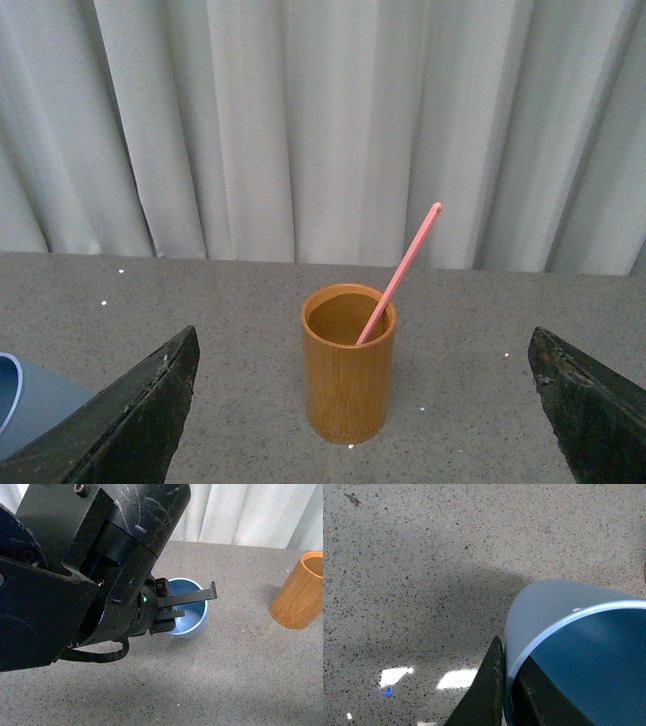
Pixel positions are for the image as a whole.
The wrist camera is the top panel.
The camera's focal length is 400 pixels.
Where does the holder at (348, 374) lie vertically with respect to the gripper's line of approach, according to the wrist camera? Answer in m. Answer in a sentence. It's 0.183 meters down.
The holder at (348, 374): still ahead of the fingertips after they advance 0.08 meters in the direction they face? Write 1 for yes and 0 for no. 1
